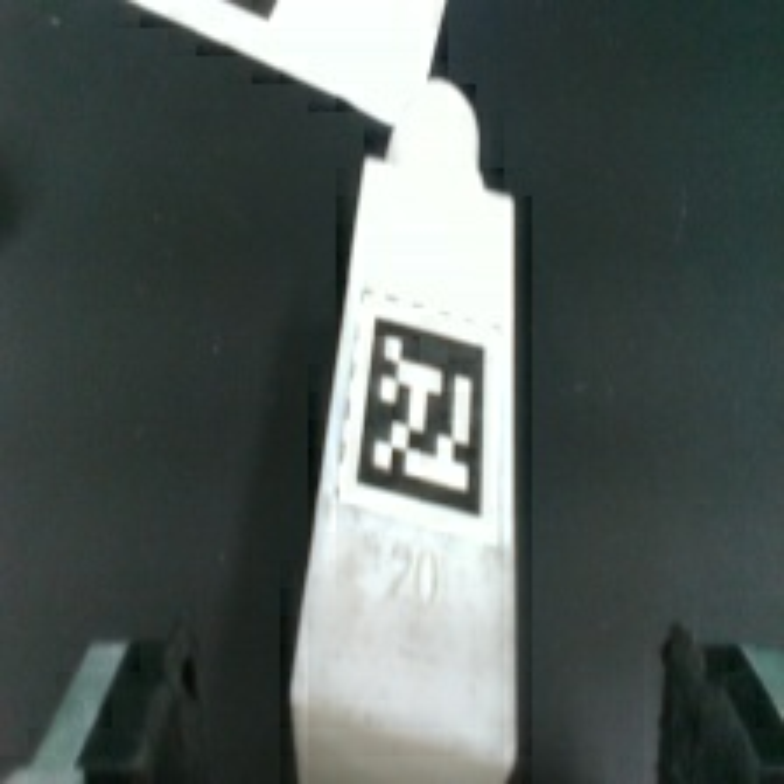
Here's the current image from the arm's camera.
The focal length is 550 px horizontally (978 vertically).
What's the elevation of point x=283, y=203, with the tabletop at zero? 0.0 cm.
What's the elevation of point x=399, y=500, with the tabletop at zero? 2.9 cm.
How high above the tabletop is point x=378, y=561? 3.0 cm.
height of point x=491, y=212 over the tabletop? 2.9 cm.
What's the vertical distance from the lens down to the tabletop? 10.2 cm.
